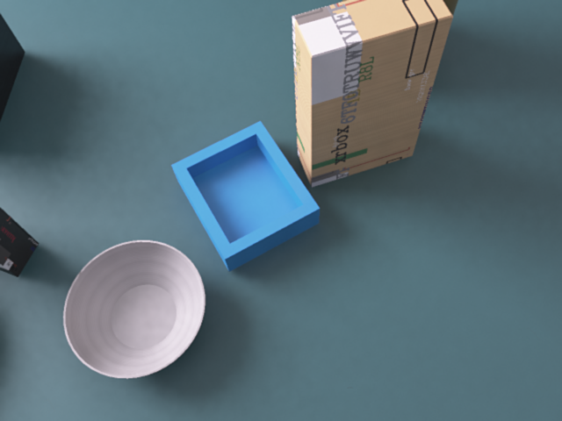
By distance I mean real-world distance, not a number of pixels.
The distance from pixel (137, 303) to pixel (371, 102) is 0.201 meters.
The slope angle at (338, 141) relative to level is 90 degrees.
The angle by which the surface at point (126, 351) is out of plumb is 55 degrees.
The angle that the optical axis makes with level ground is 64 degrees.
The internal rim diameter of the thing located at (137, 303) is 0.087 meters.
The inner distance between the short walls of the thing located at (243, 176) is 0.067 meters.
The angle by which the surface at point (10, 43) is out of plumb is 0 degrees.
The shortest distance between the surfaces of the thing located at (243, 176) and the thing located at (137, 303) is 0.019 meters.
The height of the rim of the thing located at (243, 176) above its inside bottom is 0.015 meters.
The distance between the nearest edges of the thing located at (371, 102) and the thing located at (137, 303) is 0.103 meters.
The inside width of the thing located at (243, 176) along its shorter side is 0.056 meters.
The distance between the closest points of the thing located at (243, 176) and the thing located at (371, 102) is 0.010 meters.
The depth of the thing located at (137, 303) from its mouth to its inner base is 0.023 meters.
